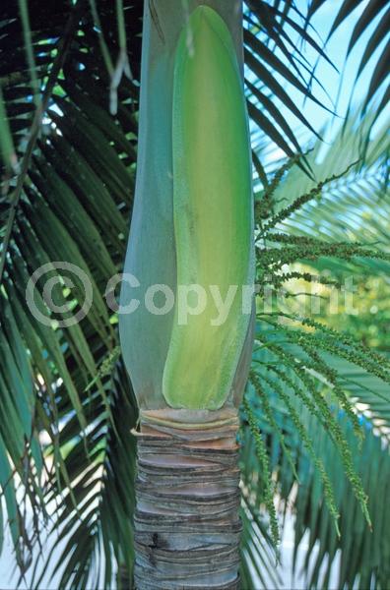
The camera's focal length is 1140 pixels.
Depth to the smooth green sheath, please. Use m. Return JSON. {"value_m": 1.32}
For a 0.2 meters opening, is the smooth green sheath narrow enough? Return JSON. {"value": true}
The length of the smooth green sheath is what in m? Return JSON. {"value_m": 0.47}
